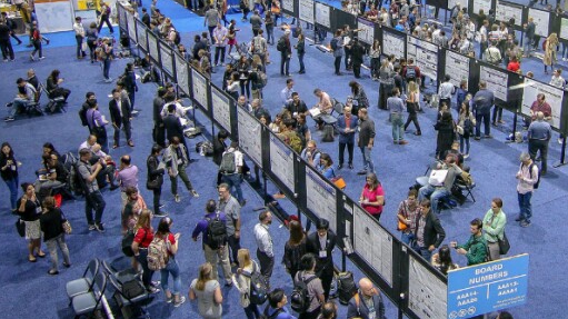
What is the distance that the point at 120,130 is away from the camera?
60.8 ft

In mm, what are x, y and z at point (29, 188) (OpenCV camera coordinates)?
(-4233, 480, 11265)

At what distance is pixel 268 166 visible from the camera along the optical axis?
13.7 m

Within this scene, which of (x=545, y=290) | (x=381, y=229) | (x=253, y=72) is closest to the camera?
(x=381, y=229)

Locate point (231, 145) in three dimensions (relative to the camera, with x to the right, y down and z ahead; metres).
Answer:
(-1.13, -0.31, 14.78)

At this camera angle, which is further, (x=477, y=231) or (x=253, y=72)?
(x=253, y=72)

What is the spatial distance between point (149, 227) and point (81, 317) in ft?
5.65

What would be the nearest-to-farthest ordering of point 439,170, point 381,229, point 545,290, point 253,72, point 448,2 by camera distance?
1. point 381,229
2. point 545,290
3. point 439,170
4. point 253,72
5. point 448,2

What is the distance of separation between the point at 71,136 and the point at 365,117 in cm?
812

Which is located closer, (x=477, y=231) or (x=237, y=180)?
(x=477, y=231)

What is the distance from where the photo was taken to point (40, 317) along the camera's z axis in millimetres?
10559

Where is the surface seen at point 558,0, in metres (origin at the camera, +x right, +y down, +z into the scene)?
(13.83, -8.02, 35.26)

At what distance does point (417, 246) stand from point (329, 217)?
5.27 ft

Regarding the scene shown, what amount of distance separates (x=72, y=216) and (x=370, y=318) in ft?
24.1

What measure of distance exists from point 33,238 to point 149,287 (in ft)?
8.02

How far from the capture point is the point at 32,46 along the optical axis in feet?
93.8

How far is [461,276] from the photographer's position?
23.2 feet

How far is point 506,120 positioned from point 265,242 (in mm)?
11240

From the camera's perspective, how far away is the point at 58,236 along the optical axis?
11341 millimetres

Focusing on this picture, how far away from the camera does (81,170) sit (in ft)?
42.1

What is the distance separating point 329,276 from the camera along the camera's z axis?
33.3ft

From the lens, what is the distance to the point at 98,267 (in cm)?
1046

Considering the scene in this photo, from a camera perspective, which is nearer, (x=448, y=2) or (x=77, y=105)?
(x=77, y=105)
